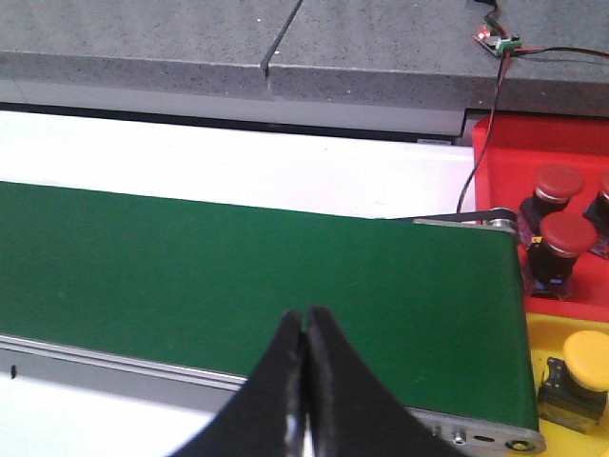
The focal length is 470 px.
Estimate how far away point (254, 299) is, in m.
0.338
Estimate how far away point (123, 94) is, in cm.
60.1
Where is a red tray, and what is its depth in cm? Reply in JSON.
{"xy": [525, 142], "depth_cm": 51.6}
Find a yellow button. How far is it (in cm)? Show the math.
Location: (586, 347)
Endpoints: (586, 330), (586, 387)
Span in pixels = 387 − 330 = 57 px
Actual span ≈ 3.4 cm
Distance = focal length × actual span ÷ span in pixels = 470 × 3.4 ÷ 57 = 28.0 cm
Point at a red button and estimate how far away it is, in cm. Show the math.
Location: (567, 232)
Endpoints: (550, 214), (585, 250)
Span in pixels = √((585 − 550)² + (250 − 214)²) = 50 px
Actual span ≈ 3.5 cm
Distance = focal length × actual span ÷ span in pixels = 470 × 3.5 ÷ 50 = 32.9 cm
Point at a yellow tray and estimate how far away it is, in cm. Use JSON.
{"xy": [548, 330], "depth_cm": 35.5}
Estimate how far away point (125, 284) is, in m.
0.357
